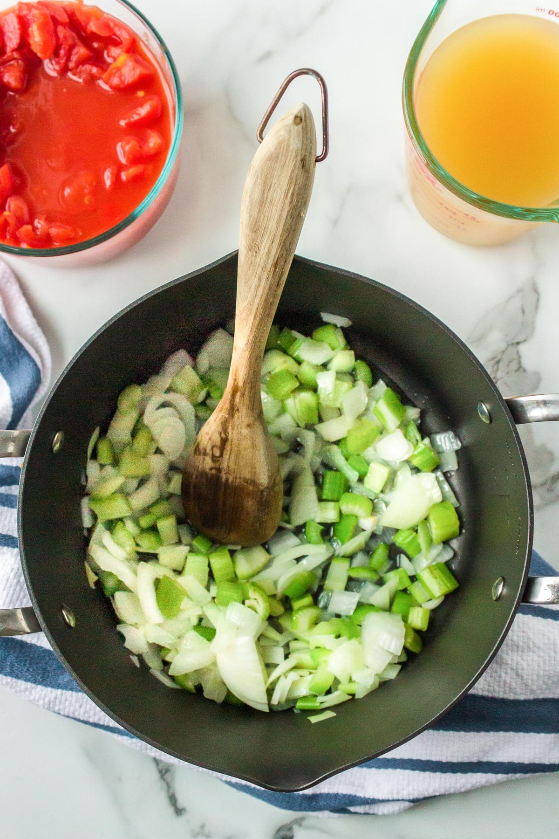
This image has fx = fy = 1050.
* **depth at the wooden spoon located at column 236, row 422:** 601 mm
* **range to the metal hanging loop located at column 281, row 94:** 527 mm
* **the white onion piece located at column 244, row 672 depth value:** 623 mm
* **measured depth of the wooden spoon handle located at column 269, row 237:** 501 mm
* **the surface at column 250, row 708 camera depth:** 641 mm
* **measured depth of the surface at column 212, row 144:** 692 mm
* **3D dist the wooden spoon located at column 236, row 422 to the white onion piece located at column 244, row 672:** 150 mm
